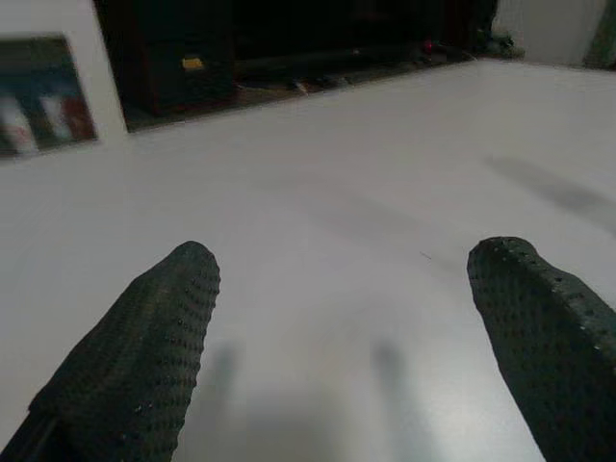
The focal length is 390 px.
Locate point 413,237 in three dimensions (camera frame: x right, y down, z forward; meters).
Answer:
(0.078, 0.004, 0.297)

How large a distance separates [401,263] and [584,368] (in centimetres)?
20.9

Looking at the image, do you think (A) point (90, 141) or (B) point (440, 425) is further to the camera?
(A) point (90, 141)

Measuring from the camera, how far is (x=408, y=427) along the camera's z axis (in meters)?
0.171

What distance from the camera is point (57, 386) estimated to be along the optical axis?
0.184ft

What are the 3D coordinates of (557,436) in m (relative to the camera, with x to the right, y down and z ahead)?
(0.043, 0.035, 0.068)

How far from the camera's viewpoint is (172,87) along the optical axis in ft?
3.002

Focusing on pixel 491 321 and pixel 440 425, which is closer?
pixel 491 321

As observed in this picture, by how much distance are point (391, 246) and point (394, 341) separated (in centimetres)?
9.1

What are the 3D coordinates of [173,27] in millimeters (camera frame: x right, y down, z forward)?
(-304, -458, 868)

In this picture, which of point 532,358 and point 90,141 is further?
point 90,141

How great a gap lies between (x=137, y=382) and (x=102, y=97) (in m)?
0.887

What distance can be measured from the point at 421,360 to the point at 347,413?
0.049 m

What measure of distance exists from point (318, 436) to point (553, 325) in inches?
5.02

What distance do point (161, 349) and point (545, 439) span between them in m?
0.071

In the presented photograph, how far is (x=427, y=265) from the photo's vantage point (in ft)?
0.873

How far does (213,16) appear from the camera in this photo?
911mm

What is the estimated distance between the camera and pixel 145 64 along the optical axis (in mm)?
862

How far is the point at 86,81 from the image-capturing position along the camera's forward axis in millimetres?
764

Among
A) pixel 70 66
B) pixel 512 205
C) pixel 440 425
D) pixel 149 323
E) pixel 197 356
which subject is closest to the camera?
pixel 149 323

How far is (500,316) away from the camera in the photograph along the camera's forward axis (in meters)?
0.086

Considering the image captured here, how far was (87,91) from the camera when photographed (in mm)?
772

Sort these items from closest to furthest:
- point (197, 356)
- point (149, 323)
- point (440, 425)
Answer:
1. point (149, 323)
2. point (197, 356)
3. point (440, 425)
